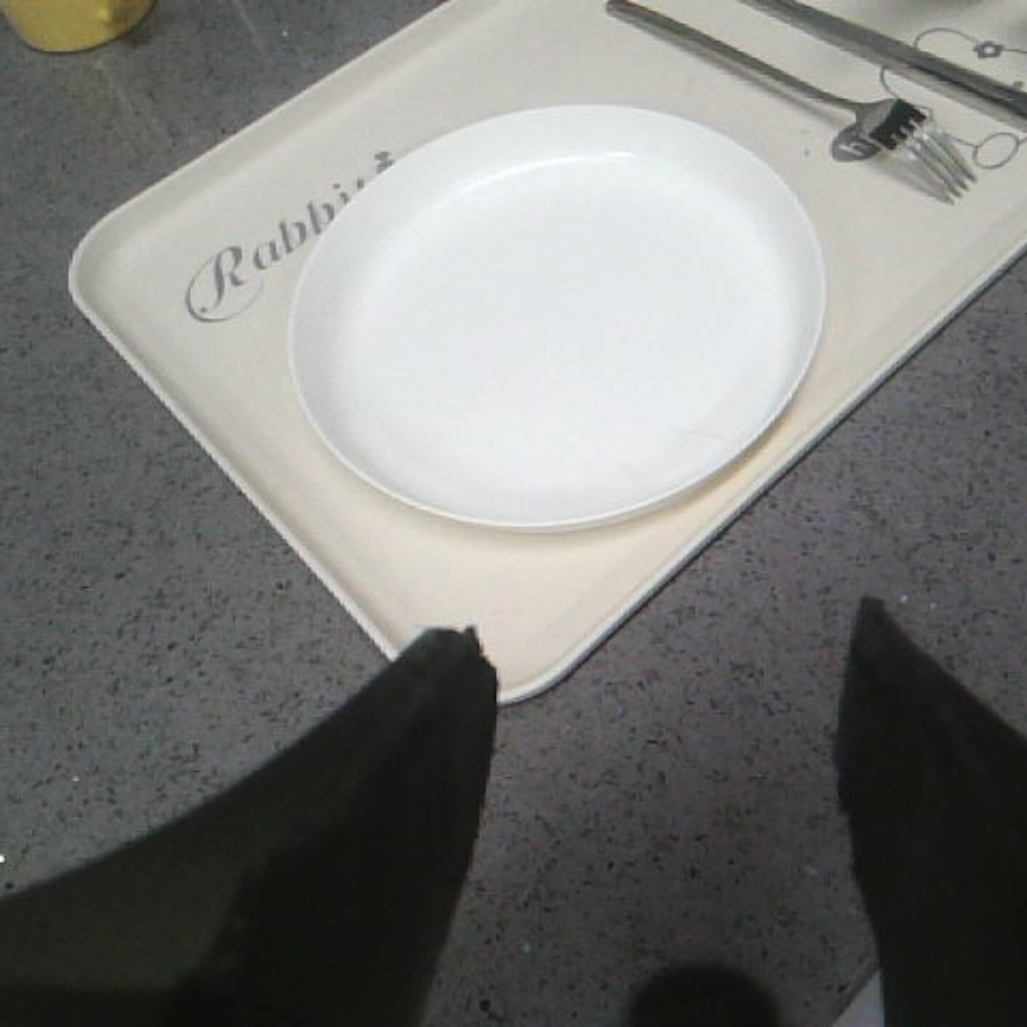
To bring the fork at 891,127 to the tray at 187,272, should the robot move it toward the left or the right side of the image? left
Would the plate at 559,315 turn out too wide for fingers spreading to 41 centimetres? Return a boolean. false
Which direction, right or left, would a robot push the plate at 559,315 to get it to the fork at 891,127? right
